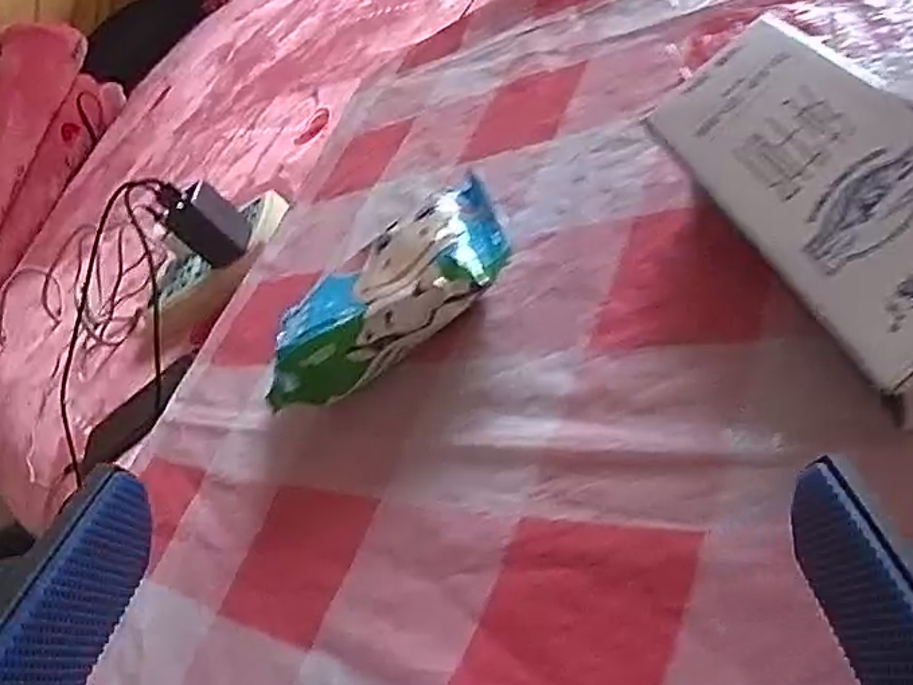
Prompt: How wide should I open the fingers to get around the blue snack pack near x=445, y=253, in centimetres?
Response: 3.7 cm

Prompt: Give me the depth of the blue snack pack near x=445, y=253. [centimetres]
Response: 27.5 cm

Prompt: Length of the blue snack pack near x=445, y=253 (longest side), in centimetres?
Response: 10.3 cm

